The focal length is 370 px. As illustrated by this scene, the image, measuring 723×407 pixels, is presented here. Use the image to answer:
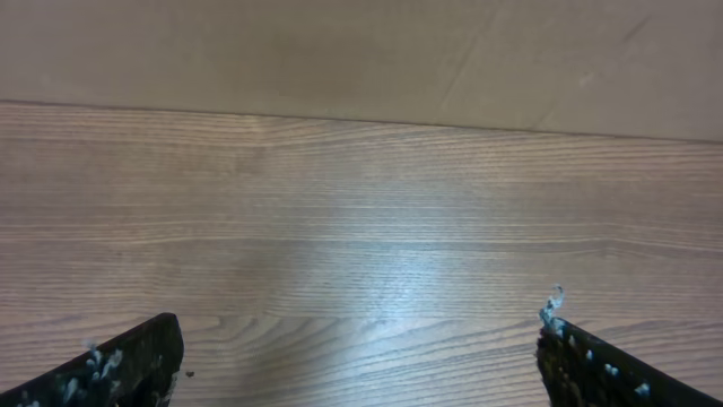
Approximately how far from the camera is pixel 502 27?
1.113 feet

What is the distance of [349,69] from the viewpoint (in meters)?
0.396

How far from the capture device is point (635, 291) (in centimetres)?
46.8

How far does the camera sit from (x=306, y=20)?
332mm

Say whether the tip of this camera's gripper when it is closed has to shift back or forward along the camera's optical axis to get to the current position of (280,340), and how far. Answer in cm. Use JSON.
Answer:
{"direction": "forward", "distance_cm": 31.3}

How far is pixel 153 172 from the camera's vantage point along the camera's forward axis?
1.470ft

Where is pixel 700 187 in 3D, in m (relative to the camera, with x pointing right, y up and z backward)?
(0.487, 0.025, -0.523)

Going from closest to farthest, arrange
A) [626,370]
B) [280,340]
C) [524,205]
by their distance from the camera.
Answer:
[626,370], [280,340], [524,205]

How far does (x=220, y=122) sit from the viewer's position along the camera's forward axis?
47.6 centimetres

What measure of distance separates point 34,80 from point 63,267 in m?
0.216

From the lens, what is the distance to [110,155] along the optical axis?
448 millimetres

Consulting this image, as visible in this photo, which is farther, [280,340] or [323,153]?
[323,153]

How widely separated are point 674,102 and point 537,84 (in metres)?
0.193

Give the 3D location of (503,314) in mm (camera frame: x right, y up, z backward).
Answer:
(170, -133, -442)

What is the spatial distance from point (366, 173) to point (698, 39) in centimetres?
36.3

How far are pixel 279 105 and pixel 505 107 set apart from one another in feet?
0.944

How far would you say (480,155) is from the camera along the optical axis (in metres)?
0.501

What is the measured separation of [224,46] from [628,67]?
1.399 feet

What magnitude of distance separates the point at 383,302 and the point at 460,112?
0.852ft

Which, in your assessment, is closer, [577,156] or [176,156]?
[176,156]

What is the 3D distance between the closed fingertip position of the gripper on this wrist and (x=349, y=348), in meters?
0.343

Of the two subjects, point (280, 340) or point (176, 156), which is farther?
point (176, 156)

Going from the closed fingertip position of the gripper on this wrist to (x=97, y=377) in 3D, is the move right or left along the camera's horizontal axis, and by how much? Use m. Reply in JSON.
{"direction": "left", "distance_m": 0.048}

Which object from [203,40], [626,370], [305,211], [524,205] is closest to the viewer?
[626,370]

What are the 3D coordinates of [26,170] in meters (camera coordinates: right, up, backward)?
(-0.401, 0.041, -0.433)

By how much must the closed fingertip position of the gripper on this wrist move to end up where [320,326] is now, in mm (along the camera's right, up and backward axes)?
(-48, -105, -322)

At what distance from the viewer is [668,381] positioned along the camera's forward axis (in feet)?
0.206
